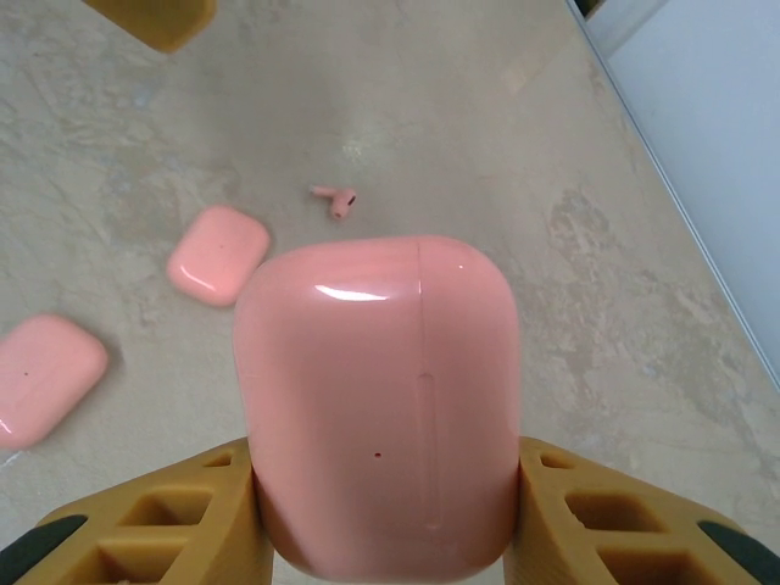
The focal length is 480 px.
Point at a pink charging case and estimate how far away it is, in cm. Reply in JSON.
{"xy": [378, 346], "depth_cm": 6.6}
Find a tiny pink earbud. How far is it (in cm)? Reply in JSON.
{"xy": [343, 198], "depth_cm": 33.0}
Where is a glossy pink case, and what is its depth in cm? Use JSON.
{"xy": [53, 360], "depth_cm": 22.4}
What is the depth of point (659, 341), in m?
0.429
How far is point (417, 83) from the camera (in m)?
0.420
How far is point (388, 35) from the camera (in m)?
0.427
